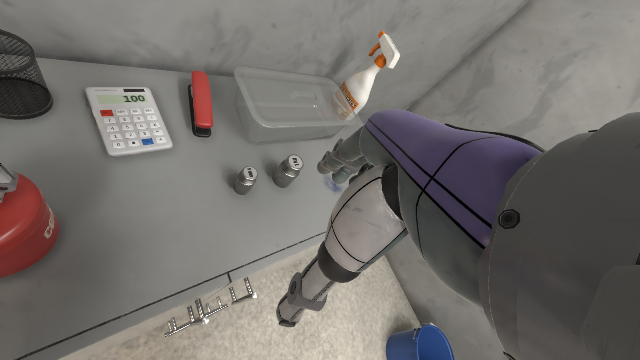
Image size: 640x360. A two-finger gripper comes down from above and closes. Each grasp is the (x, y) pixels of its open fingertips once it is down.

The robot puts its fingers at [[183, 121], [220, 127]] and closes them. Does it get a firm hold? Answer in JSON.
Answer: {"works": false, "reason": "off_balance"}

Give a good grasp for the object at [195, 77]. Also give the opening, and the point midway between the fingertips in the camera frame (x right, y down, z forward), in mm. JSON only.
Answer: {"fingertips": [[185, 100], [213, 104]], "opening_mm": 56, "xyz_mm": [-265, -170, 540]}

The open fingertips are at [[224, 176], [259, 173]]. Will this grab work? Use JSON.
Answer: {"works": true}

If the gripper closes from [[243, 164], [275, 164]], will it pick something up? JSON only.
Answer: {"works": false, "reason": "misses"}

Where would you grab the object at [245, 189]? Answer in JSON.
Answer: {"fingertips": [[232, 173], [258, 188]]}

